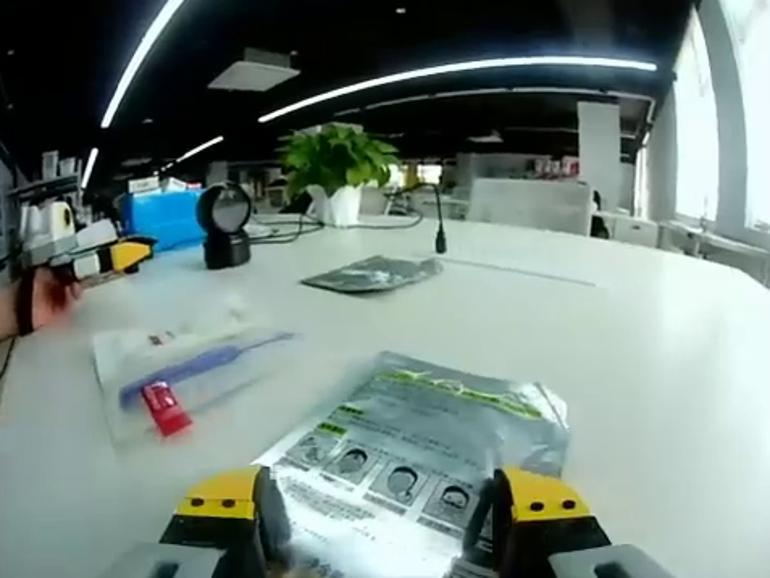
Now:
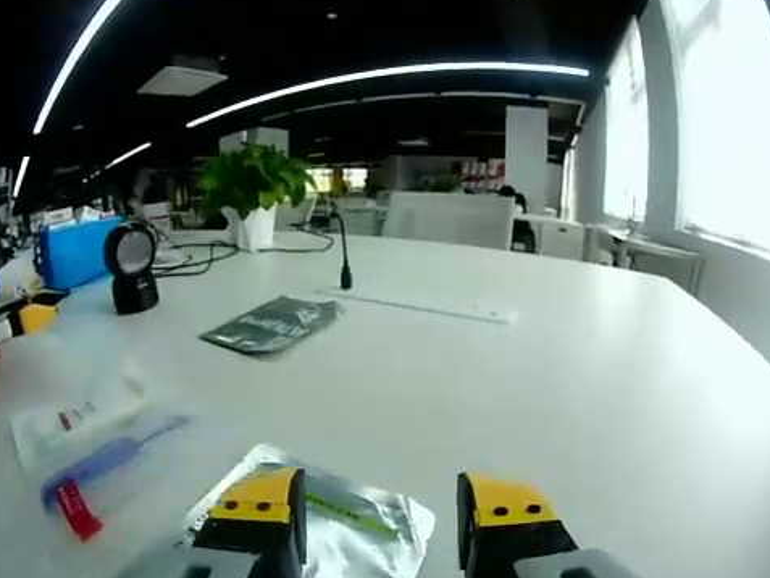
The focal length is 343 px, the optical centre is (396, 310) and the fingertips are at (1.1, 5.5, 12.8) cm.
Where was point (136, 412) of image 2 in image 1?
[236, 332]
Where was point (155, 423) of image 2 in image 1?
[261, 336]
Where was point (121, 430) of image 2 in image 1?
[222, 342]
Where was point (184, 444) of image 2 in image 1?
[293, 353]
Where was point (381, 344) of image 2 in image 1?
[481, 292]
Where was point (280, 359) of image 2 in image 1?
[383, 299]
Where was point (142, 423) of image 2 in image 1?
[246, 337]
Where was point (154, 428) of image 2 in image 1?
[260, 339]
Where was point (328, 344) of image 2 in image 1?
[428, 291]
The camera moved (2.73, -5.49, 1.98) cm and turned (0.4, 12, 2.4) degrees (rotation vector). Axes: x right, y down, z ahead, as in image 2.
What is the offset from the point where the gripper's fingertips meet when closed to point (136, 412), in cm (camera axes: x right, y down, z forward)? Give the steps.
Match in image 1: (236, 332)
Lens distortion: too large to triangulate
Estimated depth ~ 20.0 cm
Right of the camera ~ -20.1 cm
Down from the camera ~ 7.9 cm
Offset = (right, down, depth) - fingertips = (-20.1, 7.9, 20.0) - (1.1, 5.5, 12.8) = (-21.2, 2.4, 7.2) cm
Is that point where the fingertips would close? no
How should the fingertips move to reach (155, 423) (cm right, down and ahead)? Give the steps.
Match in image 1: (261, 336)
Lens distortion: too large to triangulate
Estimated depth ~ 19.4 cm
Right of the camera ~ -17.5 cm
Down from the camera ~ 8.3 cm
Offset = (right, down, depth) - fingertips = (-17.5, 8.3, 19.4) - (1.1, 5.5, 12.8) = (-18.6, 2.8, 6.6) cm
Is that point where the fingertips would close? no
